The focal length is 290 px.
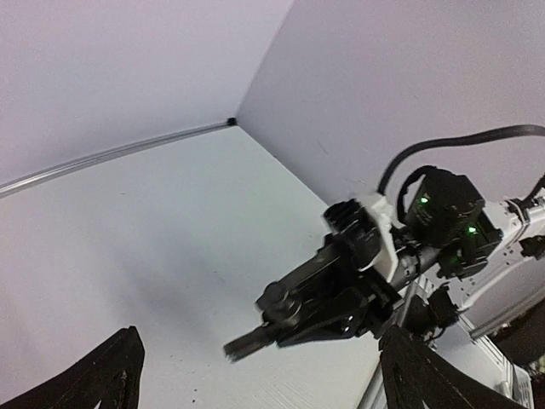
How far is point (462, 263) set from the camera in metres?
0.252

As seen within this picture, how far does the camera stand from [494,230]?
0.249m

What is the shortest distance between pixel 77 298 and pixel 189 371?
0.199 m

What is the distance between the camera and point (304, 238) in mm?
673

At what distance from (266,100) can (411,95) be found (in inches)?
17.01

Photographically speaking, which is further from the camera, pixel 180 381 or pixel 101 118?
pixel 101 118

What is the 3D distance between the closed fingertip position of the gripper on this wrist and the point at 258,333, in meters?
0.150

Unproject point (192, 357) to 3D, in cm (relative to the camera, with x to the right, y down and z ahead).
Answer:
(-11.0, 23.5, 37.9)

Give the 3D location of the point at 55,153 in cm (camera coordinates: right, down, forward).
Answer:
(-43.0, -9.3, 48.2)

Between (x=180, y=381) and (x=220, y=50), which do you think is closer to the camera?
(x=180, y=381)

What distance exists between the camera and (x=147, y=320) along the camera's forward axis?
1.274 feet

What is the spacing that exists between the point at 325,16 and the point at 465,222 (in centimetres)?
67.7

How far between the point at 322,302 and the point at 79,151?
1.885ft

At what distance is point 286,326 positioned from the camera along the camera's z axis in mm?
214

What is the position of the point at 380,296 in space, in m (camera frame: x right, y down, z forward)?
(0.093, 0.078, 0.215)

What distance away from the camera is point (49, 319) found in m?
0.310

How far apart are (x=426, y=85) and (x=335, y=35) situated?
269 mm

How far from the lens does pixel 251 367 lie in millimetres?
406

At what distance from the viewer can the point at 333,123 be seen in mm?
758

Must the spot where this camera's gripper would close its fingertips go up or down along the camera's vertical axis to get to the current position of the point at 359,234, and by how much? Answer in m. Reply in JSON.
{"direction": "up", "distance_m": 0.029}

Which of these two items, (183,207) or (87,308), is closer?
(87,308)

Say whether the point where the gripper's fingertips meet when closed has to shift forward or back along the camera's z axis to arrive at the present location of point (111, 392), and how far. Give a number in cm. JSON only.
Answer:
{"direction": "back", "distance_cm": 2.0}

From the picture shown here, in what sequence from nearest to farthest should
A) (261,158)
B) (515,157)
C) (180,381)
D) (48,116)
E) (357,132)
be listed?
(180,381) → (48,116) → (515,157) → (357,132) → (261,158)

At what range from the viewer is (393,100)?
25.32 inches

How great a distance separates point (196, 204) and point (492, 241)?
20.77 inches

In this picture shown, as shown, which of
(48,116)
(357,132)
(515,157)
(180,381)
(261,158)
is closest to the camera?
(180,381)

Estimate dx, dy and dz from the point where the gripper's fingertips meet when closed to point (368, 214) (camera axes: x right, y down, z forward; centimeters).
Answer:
(6.7, -4.2, 8.8)
